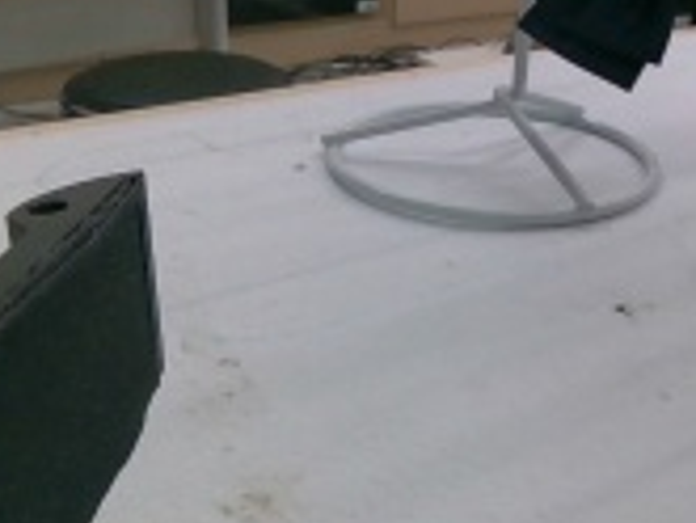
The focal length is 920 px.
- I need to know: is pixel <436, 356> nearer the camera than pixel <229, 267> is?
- yes
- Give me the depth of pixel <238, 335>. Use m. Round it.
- I'd say 0.28 meters.
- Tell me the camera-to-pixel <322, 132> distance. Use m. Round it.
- Maybe 0.46 meters.
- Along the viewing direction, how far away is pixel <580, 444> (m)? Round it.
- The camera is 0.23 meters from pixel <580, 444>.
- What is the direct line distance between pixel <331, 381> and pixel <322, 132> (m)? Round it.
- Roughly 0.23 meters.
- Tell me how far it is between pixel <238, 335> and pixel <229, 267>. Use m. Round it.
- My estimate is 0.05 meters.
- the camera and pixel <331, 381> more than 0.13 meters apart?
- yes
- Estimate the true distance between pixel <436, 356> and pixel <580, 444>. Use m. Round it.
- Around 0.05 meters, point to point.
